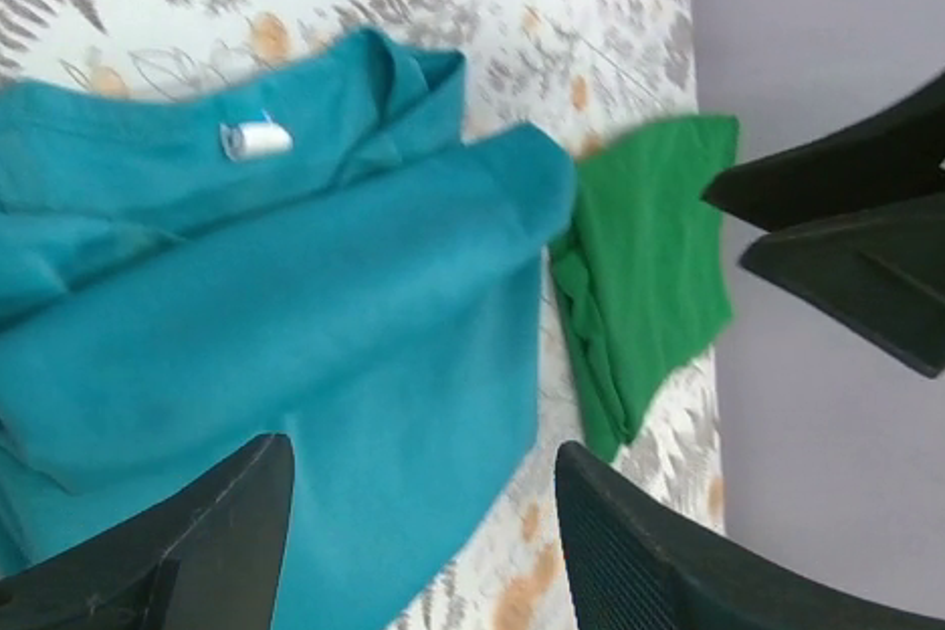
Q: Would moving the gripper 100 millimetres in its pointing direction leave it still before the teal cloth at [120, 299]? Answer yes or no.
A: No
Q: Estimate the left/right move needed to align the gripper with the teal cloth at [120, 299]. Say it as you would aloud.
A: Left by eighty-one millimetres
